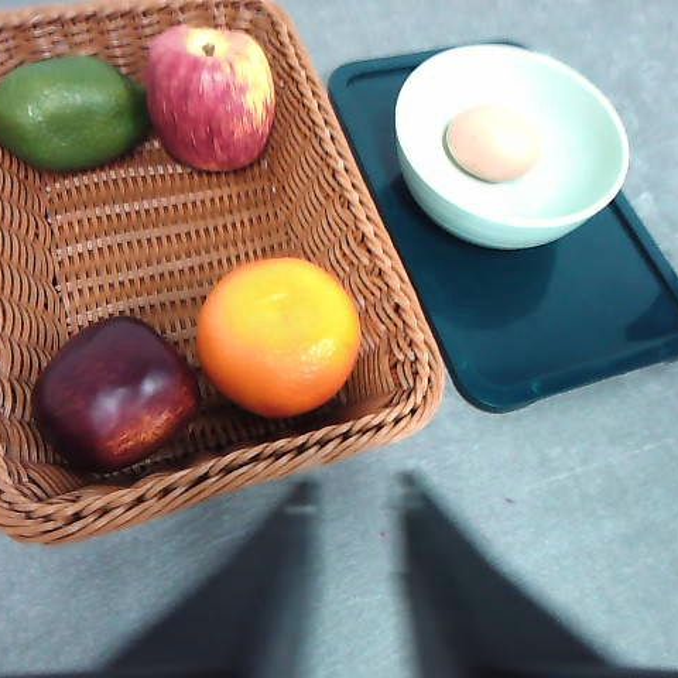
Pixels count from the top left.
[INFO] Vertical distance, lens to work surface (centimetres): 31.8
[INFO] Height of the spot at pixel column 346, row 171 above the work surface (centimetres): 6.1
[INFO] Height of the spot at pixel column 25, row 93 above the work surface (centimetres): 6.3
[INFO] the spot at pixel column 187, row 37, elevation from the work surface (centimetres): 7.8
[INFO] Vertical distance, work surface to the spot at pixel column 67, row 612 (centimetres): 0.0
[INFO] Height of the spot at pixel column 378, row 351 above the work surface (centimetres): 4.3
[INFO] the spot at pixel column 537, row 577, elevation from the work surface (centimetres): 0.0
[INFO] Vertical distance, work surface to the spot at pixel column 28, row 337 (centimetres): 3.4
